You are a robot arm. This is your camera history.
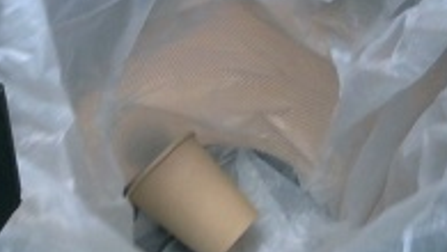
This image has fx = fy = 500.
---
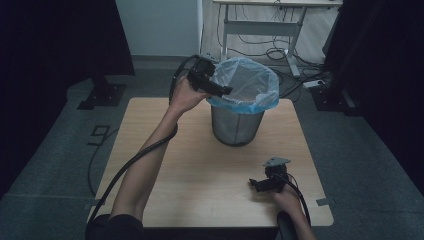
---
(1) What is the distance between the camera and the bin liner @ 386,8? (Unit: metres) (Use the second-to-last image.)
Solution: Roughly 0.246 m from the viewpoint.
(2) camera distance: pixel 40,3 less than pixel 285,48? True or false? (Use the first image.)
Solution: true
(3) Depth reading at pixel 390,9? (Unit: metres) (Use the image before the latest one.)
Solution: About 0.241 m.
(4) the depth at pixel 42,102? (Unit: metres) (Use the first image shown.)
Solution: Roughly 0.225 m from the viewpoint.
